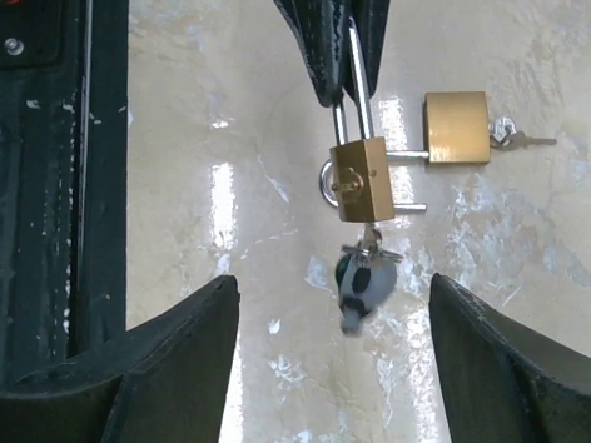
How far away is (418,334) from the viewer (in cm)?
33.7

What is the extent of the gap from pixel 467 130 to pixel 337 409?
0.219m

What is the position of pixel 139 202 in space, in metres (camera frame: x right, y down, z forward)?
(-0.118, -0.015, 0.385)

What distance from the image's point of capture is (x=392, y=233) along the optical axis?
356mm

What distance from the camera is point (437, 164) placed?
36.4 cm

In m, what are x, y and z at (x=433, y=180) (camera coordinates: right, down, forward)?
(0.104, -0.030, 0.362)

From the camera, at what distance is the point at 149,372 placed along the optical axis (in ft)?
0.264

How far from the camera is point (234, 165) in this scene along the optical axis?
383 mm

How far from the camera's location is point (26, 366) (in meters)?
0.359

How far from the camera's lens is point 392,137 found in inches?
14.74

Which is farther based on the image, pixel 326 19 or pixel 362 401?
pixel 362 401

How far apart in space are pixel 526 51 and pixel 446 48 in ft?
0.210

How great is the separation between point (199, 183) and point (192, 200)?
0.048 ft

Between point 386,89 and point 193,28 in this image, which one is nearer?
point 386,89

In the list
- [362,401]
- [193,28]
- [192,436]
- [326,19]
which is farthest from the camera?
[193,28]

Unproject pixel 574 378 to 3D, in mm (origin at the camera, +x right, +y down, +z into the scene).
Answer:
(40, 23, 67)

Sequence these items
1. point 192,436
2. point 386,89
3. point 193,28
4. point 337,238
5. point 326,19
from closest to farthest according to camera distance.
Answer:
point 192,436 < point 326,19 < point 337,238 < point 386,89 < point 193,28

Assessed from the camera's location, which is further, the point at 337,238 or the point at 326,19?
the point at 337,238

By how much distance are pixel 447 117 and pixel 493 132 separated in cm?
3.8

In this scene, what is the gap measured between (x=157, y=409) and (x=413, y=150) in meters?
0.319

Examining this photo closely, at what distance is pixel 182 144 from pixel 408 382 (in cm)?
24.5

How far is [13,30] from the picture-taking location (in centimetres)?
42.1

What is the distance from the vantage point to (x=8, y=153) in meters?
0.400
